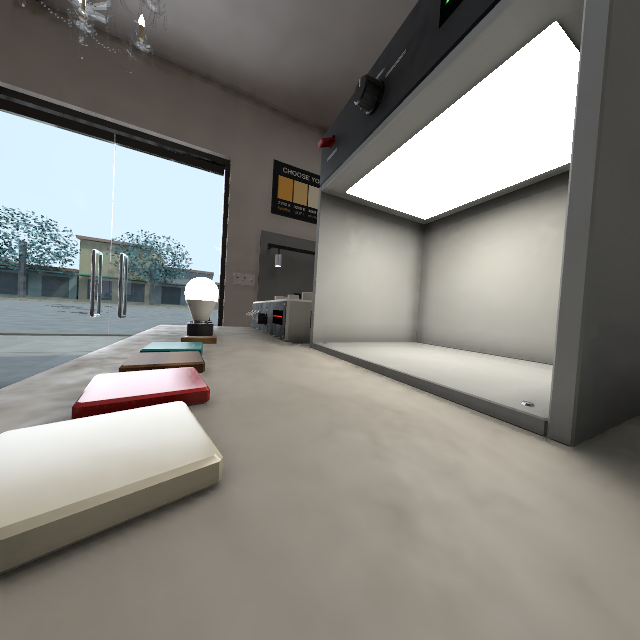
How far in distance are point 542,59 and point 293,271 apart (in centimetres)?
230.2

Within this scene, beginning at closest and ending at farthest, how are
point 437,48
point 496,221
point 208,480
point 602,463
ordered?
point 208,480, point 602,463, point 437,48, point 496,221

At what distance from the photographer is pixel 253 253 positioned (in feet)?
7.457

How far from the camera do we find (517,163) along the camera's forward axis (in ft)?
1.113

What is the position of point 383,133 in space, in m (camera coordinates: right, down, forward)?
(0.082, -0.242, 0.304)

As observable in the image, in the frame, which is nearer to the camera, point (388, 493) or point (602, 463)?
point (388, 493)

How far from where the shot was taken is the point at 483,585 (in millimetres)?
62

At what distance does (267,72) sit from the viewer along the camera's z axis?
1.950m

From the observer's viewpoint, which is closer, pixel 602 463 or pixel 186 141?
pixel 602 463

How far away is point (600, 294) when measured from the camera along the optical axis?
14.3cm

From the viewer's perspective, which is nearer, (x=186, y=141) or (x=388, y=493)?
(x=388, y=493)

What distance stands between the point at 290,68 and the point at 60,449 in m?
2.780

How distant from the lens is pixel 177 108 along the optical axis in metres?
1.945

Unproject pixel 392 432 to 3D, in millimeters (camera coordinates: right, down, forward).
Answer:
(44, 68, 142)

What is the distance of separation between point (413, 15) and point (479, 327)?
1.491 feet

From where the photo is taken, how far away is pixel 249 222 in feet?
7.357

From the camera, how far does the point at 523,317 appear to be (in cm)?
39.5

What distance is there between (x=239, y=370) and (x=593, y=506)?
0.263m

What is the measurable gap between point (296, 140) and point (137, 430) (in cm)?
298.5

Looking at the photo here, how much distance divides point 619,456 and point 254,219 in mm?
2505

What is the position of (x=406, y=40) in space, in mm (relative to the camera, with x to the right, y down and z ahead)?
(99, -321, 268)

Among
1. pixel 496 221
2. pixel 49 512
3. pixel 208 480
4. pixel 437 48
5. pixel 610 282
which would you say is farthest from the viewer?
pixel 496 221

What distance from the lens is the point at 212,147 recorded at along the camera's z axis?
207.2 centimetres
